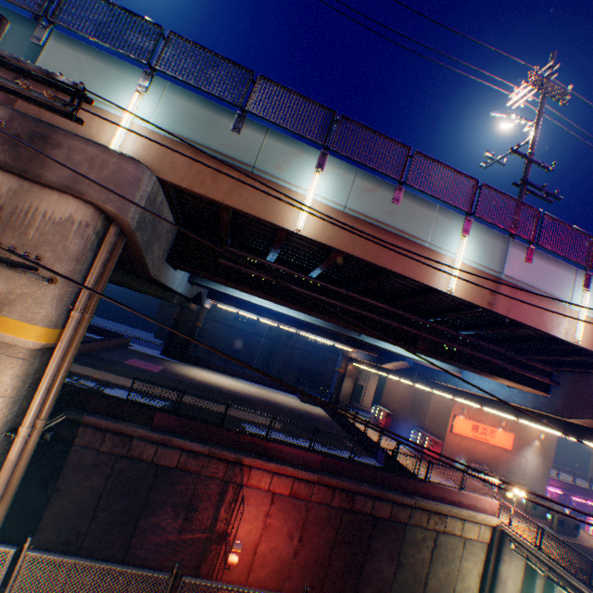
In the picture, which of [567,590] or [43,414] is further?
[567,590]

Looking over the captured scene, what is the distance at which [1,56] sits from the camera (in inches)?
188

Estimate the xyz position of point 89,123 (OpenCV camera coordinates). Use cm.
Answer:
(-515, -429, 737)

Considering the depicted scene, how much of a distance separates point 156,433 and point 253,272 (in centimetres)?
981

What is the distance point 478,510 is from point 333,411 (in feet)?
50.4

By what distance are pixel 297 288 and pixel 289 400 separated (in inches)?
982

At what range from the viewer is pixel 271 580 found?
15.2 metres

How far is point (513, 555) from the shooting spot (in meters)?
17.2

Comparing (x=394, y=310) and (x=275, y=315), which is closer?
(x=394, y=310)

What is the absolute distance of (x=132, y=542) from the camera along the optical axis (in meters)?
14.0

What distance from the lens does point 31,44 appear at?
23.7 feet

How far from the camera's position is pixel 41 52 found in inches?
285

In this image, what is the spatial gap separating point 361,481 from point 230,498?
286 inches

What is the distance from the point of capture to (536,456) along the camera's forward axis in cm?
2867

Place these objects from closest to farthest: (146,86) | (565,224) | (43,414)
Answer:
1. (43,414)
2. (146,86)
3. (565,224)

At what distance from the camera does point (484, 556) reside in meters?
17.8

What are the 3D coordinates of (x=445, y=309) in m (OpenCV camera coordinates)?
(5.69, 0.48, 11.35)

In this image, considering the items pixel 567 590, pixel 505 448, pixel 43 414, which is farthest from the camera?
pixel 505 448

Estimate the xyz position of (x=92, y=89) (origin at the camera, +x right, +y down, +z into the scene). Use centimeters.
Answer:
(-511, -518, 741)

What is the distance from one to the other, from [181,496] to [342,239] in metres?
14.8

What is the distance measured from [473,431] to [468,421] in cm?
104

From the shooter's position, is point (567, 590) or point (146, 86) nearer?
point (146, 86)

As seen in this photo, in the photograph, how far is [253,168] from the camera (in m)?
8.13
